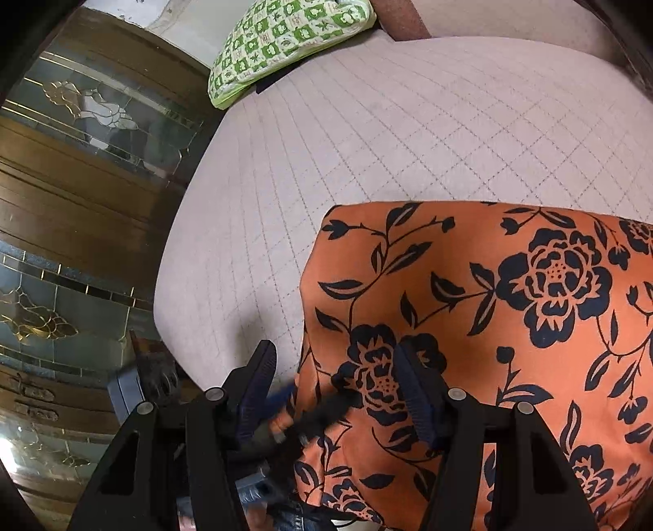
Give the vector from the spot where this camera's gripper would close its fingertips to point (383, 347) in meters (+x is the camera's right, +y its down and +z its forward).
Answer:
(0.032, 0.008, 0.023)

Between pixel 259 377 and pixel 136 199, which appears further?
pixel 136 199

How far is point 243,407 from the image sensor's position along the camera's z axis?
7.1cm

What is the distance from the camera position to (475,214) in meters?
0.140

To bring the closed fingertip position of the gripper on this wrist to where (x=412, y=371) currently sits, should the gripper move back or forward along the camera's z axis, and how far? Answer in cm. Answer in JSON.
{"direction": "back", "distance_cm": 3.8}

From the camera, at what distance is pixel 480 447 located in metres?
0.048

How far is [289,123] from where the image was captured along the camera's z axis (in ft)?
1.185

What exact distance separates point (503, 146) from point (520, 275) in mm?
145

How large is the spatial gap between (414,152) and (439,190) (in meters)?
0.055

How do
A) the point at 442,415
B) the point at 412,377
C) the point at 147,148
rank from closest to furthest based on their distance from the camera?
the point at 442,415
the point at 412,377
the point at 147,148

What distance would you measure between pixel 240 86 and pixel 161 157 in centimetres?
58.8

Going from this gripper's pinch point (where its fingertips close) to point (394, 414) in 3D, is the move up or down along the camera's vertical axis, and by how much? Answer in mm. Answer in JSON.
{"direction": "down", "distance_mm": 50}

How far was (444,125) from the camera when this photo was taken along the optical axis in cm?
20.8

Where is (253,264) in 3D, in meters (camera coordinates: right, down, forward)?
(-0.099, -0.016, 0.311)

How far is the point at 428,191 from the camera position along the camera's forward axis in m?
0.202

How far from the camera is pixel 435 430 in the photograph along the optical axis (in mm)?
64

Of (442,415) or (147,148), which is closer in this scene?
(442,415)

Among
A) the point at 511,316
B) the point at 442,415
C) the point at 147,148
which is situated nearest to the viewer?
the point at 442,415

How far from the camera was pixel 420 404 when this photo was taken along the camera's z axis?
0.258 ft

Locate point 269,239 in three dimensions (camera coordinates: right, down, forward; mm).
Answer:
(-77, -46, 305)

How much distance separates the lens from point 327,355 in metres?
0.170

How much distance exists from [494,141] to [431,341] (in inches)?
7.81

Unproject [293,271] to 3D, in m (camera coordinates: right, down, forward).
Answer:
(-0.039, -0.006, 0.268)

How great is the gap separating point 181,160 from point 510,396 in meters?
1.172

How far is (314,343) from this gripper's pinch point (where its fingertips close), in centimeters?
5.2

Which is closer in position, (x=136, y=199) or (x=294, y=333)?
(x=294, y=333)

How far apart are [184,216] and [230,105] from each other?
0.328 meters
